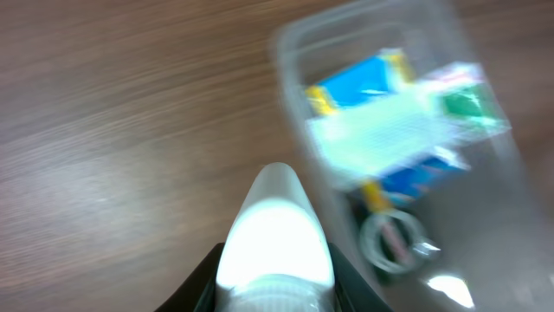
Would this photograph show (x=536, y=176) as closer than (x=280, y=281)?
No

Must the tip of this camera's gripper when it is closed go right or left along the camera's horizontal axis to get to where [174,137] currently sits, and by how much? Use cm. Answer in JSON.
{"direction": "left", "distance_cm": 9.9}

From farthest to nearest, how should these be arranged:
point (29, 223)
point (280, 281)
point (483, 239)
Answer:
point (483, 239), point (29, 223), point (280, 281)

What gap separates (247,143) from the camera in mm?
276

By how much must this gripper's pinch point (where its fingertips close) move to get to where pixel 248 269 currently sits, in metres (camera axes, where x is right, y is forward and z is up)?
(-0.006, -0.025, 0.006)

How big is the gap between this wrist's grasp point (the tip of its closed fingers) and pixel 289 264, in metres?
0.026

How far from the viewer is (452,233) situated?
28.4cm

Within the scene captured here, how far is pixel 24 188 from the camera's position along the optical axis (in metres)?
0.256

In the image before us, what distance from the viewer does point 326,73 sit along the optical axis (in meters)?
0.288

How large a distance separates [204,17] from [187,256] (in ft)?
0.773

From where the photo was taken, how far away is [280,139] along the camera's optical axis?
279 mm

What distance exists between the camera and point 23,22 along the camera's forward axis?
0.880ft

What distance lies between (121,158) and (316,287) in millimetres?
253

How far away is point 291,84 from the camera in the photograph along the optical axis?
11.19 inches

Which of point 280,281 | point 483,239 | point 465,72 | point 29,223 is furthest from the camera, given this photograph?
point 483,239

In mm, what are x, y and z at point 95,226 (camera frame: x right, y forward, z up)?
(-169, 258, -65)

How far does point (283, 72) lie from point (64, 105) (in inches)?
8.39

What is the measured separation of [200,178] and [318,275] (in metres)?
0.215

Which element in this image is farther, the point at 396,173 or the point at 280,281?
the point at 396,173

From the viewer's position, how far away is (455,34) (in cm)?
30.4

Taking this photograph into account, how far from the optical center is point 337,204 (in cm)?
27.8

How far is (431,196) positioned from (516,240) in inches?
4.02

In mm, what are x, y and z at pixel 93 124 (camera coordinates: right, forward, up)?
(-176, 266, 31)

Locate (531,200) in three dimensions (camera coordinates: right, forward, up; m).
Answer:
(0.269, 0.294, -0.047)

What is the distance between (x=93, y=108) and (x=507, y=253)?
439mm

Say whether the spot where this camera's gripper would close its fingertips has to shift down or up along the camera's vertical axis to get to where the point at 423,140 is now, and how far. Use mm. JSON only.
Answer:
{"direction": "up", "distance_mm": 44}

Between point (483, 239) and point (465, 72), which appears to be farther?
point (483, 239)
